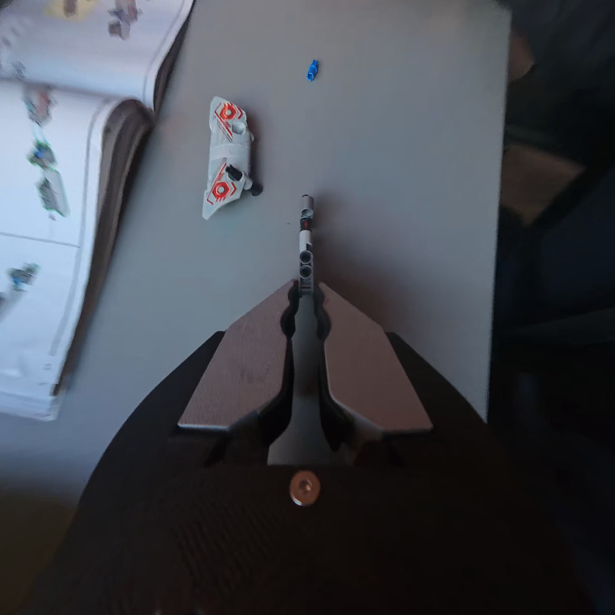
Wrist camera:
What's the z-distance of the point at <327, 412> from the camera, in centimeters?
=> 7.5 cm
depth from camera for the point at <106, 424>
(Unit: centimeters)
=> 14.1 cm
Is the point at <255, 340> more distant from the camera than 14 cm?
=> no
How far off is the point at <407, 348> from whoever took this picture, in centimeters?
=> 8.9 cm
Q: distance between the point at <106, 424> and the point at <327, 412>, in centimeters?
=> 13.7 cm
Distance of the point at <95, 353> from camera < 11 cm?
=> no
